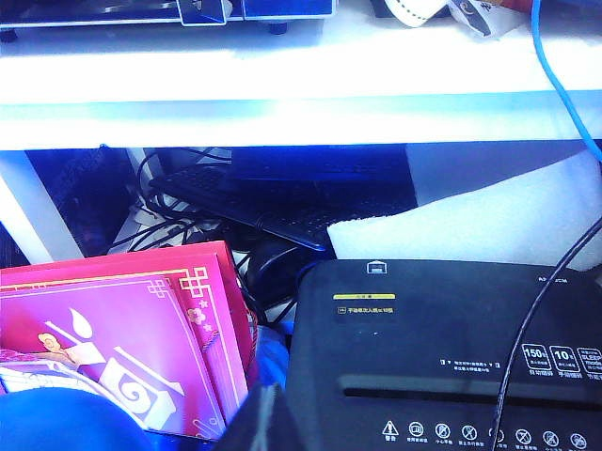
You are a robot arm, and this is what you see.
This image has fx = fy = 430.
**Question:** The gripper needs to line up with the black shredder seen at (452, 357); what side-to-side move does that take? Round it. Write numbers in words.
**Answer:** right fifteen centimetres

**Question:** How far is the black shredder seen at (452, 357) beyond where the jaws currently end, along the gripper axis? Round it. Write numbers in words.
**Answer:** twenty-three centimetres

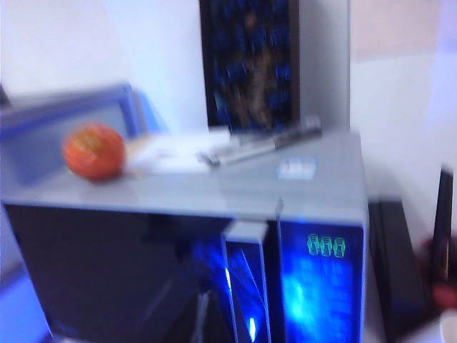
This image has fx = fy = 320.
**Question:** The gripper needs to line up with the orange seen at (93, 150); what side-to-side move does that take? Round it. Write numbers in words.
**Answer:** left seventeen centimetres

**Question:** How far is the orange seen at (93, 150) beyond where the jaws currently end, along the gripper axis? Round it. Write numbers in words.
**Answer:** thirty centimetres

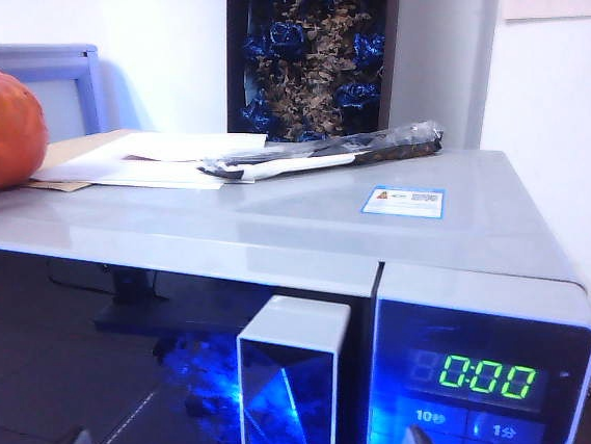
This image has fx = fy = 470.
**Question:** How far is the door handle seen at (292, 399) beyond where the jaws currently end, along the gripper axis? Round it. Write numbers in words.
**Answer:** five centimetres

